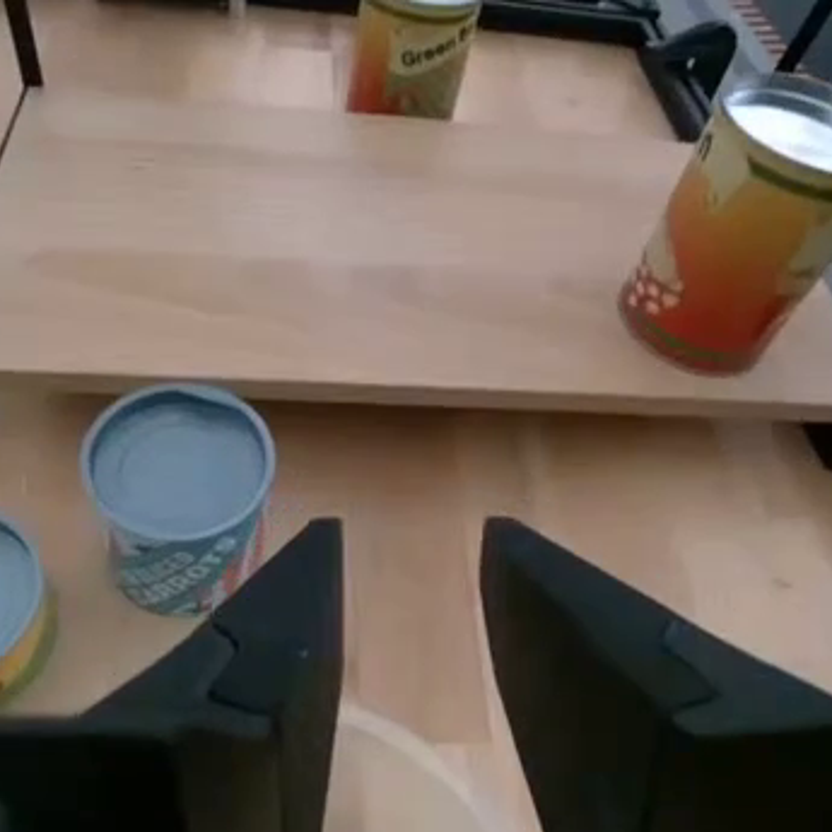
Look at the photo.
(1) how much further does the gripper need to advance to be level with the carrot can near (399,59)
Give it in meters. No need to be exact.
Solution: about 0.37 meters
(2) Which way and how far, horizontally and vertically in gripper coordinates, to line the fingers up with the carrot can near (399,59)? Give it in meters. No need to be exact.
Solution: right by 0.02 meters and up by 0.10 meters
